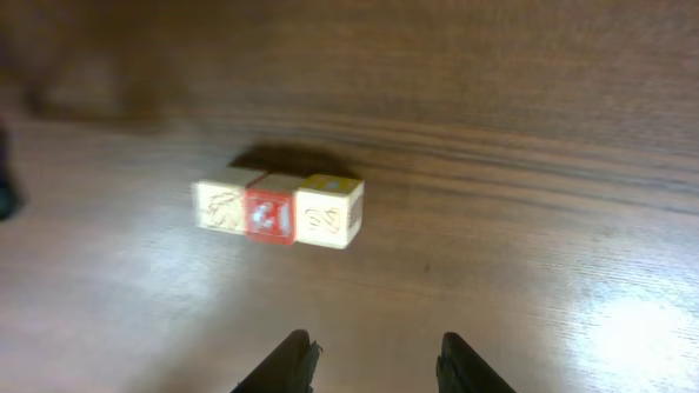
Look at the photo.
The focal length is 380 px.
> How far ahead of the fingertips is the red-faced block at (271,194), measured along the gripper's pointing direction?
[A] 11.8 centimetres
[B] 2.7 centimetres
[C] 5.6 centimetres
[A]
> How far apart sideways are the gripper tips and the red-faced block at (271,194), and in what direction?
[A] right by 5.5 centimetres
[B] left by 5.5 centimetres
[B]
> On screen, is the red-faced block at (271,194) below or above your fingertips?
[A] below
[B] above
[B]
